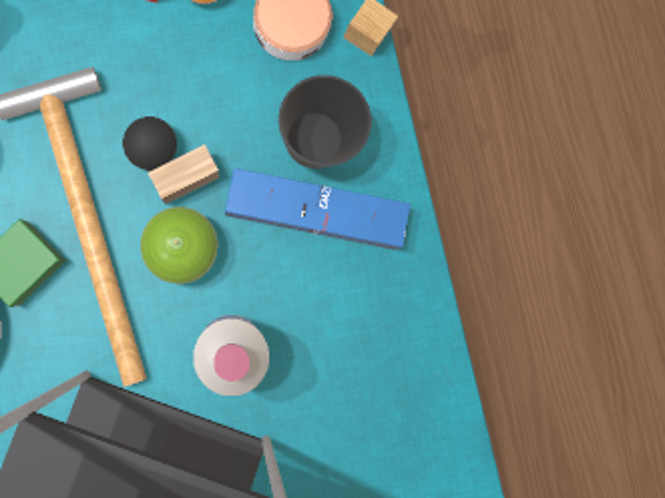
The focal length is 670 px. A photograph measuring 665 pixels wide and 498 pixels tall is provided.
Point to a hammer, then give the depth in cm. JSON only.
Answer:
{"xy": [81, 201], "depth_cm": 67.6}

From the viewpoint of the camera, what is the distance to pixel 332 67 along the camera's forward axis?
75.2 centimetres

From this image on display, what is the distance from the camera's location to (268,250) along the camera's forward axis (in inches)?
28.69

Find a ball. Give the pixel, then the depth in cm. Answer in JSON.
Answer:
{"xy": [149, 143], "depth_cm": 66.1}

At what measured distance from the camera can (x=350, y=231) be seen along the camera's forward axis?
0.702 metres

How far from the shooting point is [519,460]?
4.566 ft

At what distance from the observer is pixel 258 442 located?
70.2 centimetres

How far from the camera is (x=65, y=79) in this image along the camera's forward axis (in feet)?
2.235

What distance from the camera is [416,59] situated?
4.637 ft
